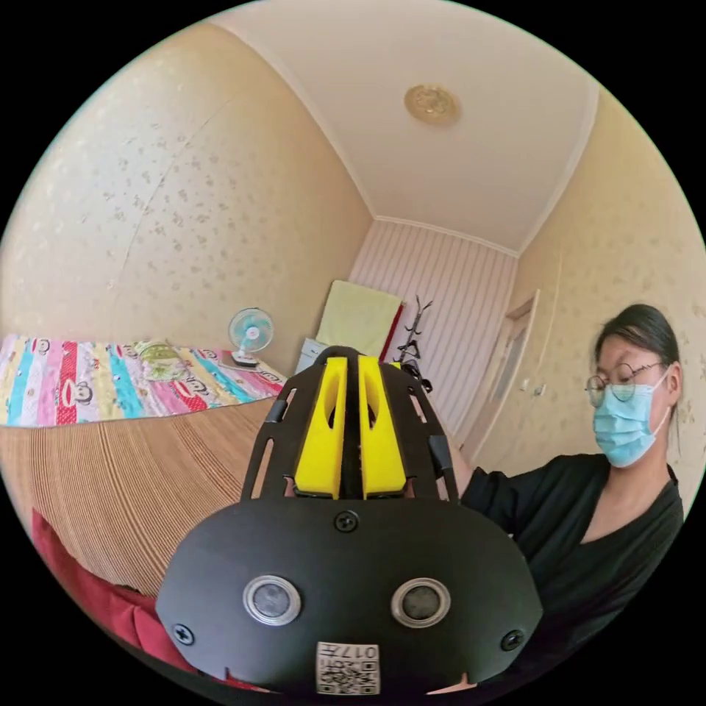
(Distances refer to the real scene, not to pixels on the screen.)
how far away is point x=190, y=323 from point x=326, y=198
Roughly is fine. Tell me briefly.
Just about 200 centimeters.

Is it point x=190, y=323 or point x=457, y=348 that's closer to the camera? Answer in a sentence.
Point x=190, y=323 is the nearer one.

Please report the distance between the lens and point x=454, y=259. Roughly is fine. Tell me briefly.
Depth: 275 centimeters.

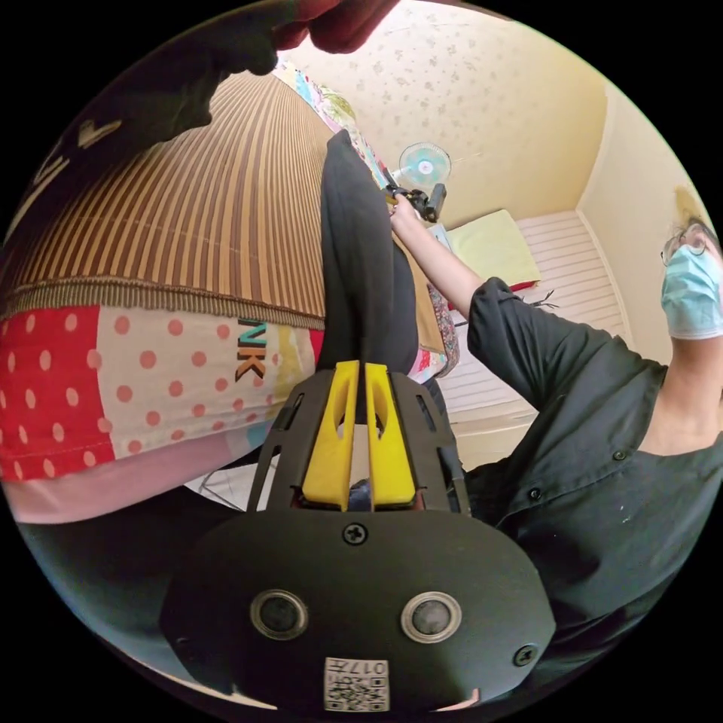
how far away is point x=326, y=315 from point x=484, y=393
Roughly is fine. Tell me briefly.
Just about 308 centimeters.

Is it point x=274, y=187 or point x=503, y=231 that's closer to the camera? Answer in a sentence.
Point x=274, y=187 is the nearer one.

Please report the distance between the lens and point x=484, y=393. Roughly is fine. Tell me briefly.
Depth: 274 centimeters.

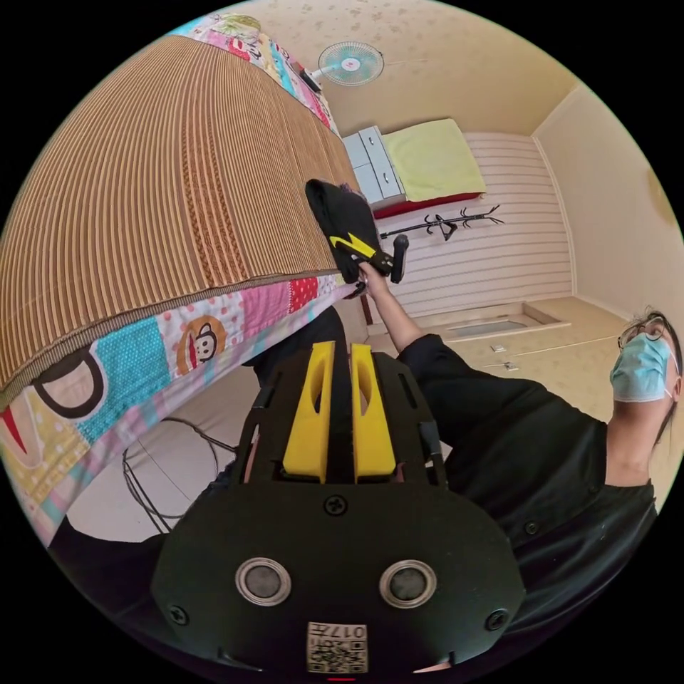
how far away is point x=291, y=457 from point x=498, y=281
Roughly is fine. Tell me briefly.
Just about 311 centimeters.

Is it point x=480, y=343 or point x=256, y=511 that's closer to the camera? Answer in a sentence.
Point x=256, y=511 is the nearer one.

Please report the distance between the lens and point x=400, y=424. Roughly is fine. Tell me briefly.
Depth: 8 centimeters.

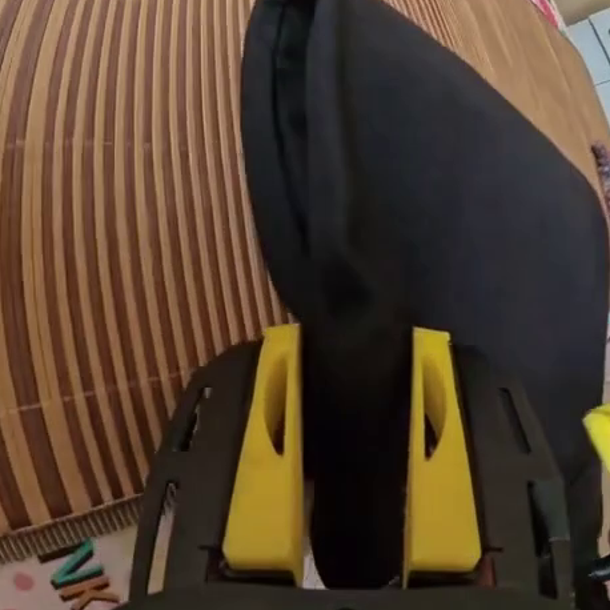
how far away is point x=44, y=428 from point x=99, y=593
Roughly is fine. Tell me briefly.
Just about 9 centimeters.

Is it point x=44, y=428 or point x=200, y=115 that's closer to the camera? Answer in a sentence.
Point x=44, y=428 is the nearer one.

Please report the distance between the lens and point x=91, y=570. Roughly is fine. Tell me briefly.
Depth: 14 centimeters.

